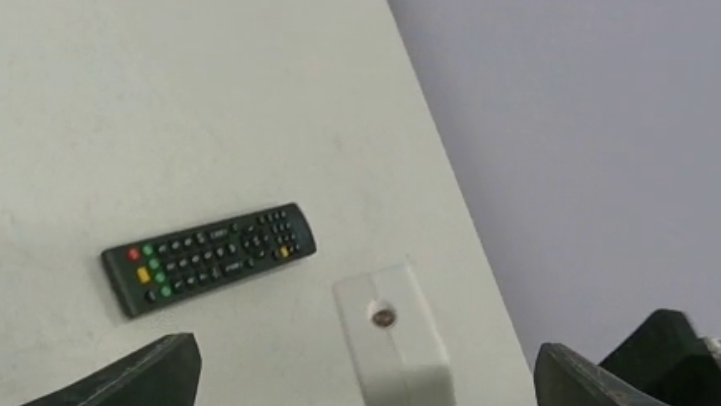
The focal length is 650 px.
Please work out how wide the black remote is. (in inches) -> about 1.7 in
